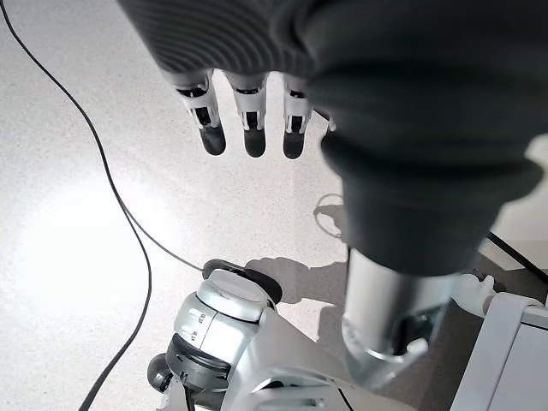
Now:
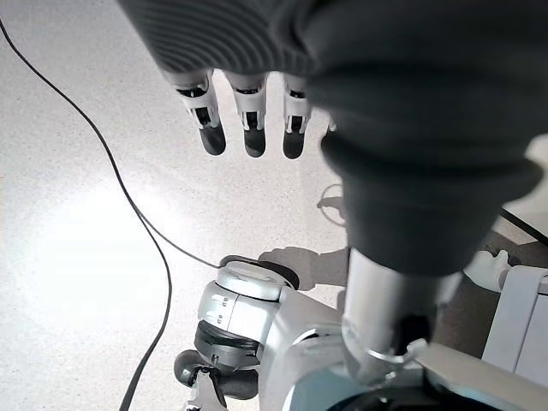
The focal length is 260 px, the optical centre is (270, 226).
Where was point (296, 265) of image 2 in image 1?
[282, 277]
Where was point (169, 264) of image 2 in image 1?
[152, 264]
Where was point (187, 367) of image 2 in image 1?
[160, 372]
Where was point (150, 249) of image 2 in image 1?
[133, 247]
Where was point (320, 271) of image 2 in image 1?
[307, 285]
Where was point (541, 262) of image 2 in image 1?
[526, 290]
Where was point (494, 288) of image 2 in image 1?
[478, 313]
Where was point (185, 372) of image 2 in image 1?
[158, 376]
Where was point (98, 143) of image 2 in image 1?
[90, 136]
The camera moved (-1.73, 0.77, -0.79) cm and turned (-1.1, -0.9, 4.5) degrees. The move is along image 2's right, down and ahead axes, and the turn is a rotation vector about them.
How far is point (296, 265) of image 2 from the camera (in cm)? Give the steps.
In image 1: (282, 277)
Lens distortion: small
With the camera's turn undone = (282, 277) rotated by (1.1, 0.9, -4.5) degrees = (290, 271)
Shift in x = 290 - 296 = -6 px, too small to triangulate
Depth by eye ≈ 67.0 cm
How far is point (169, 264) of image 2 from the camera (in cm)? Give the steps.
In image 1: (152, 264)
Lens distortion: small
With the camera's turn undone = (152, 264) rotated by (1.1, 0.9, -4.5) degrees = (160, 268)
Shift in x = 160 - 169 = -9 px, too small to triangulate
Depth by eye ≈ 62.1 cm
